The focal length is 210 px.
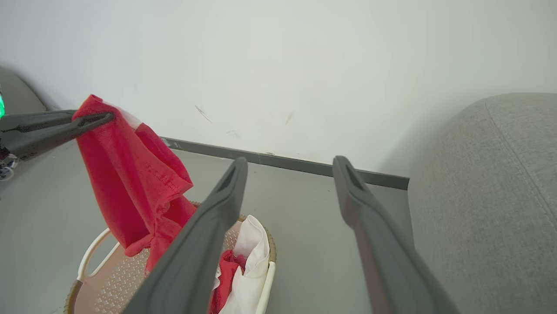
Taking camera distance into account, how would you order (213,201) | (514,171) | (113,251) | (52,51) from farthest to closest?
(52,51) → (113,251) → (514,171) → (213,201)

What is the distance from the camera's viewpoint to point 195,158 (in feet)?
2.404

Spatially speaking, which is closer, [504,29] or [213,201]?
[213,201]

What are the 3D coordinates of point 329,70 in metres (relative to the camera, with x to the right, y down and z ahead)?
(0.098, -0.160, 0.413)

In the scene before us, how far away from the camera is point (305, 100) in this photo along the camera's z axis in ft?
1.556

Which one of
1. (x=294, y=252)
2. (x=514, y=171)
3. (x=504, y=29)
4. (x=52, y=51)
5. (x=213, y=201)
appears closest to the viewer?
(x=213, y=201)

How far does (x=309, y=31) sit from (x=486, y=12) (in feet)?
0.831

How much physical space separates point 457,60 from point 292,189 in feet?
1.460

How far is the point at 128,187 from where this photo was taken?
212 mm

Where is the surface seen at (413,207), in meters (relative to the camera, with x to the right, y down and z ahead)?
(0.250, 0.098, 0.396)

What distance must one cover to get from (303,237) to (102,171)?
0.420 metres

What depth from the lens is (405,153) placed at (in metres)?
0.487

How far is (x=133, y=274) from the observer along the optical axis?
397 millimetres

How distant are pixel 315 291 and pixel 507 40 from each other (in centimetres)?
52.4

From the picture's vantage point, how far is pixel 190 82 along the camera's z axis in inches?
21.40

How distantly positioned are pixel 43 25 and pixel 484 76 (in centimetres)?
104.7

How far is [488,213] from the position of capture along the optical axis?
8.38 inches

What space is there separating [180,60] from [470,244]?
24.02 inches

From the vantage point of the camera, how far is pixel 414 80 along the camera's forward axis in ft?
1.232

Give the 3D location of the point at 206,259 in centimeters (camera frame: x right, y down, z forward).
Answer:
(-2.2, 3.1, 6.4)

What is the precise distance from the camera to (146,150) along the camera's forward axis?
0.722 feet

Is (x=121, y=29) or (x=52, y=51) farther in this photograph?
(x=52, y=51)

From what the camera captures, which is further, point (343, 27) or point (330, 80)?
point (330, 80)
